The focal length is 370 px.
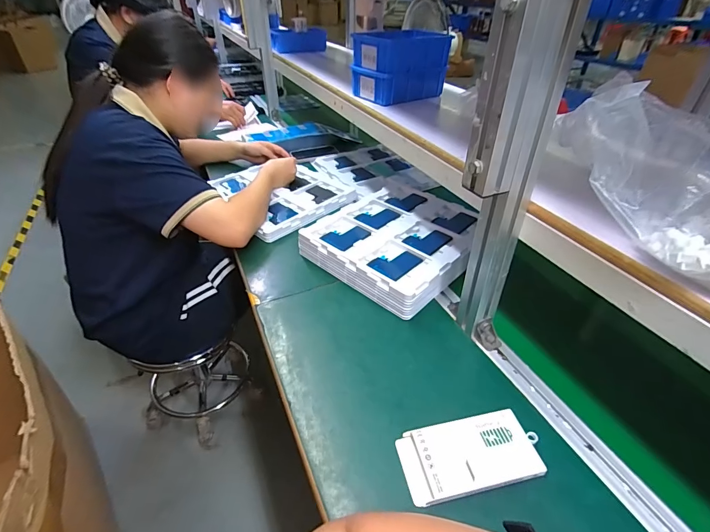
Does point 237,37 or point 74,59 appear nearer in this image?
point 74,59

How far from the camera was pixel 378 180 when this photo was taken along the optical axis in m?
0.994

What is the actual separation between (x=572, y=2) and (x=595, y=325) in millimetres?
591

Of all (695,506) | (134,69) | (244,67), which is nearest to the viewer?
(695,506)

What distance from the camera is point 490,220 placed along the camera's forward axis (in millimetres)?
473

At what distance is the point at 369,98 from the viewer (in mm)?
802

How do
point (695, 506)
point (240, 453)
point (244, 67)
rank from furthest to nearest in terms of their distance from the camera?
1. point (244, 67)
2. point (240, 453)
3. point (695, 506)

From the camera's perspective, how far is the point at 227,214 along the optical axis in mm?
730

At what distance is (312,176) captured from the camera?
996 millimetres

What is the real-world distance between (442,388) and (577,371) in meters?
0.401

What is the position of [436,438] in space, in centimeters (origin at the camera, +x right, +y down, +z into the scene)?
(9.8, 20.7, 44.0)

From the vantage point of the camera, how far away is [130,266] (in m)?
0.779

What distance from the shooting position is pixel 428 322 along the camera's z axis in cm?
59.9

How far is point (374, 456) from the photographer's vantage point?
17.23 inches

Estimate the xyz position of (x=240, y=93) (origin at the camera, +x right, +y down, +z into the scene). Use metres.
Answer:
(-0.501, -0.757, 1.610)

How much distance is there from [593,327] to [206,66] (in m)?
0.953

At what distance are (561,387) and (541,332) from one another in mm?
295

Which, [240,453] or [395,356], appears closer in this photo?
[395,356]

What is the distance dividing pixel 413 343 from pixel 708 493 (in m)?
0.441

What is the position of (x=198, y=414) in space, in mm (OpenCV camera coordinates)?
(-483, 460, 1134)

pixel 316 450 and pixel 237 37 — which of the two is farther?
pixel 237 37

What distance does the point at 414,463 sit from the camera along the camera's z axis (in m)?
0.424

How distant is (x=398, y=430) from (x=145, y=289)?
63.8cm
